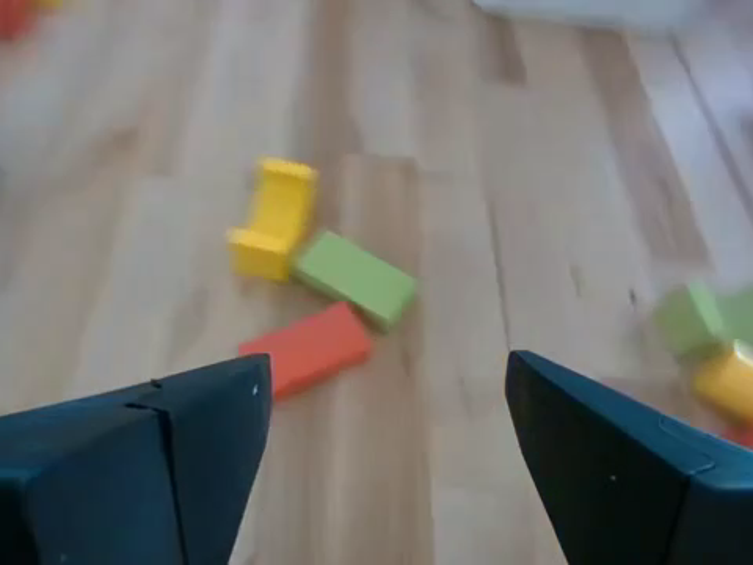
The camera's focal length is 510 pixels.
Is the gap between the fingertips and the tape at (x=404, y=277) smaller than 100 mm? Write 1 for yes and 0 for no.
tape not found

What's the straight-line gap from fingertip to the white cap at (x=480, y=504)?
not in view

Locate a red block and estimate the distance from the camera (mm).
(x=305, y=349), 246 mm

